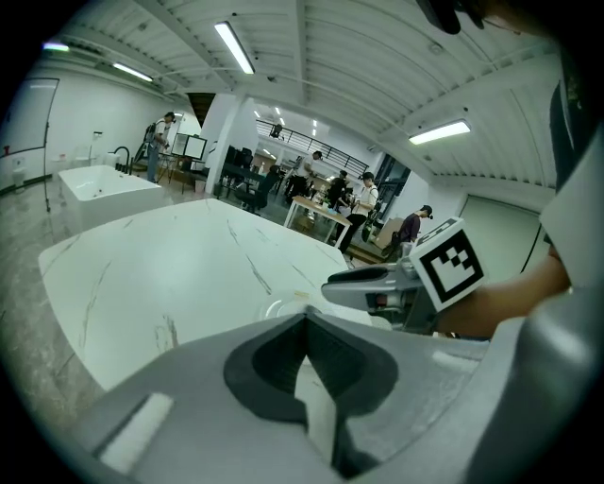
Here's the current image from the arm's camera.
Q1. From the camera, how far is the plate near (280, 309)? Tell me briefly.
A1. I'd estimate 0.24 m.

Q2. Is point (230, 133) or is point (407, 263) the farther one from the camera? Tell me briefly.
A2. Farther: point (230, 133)

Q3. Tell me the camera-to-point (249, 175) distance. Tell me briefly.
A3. Somewhere near 2.80 m.

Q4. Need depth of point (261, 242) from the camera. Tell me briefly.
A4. Depth: 0.45 m.

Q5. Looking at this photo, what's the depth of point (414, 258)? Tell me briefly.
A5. 0.11 m, roughly.

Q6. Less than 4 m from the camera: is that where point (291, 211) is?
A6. yep

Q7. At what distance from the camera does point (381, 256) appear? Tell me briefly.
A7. 3.21 m.

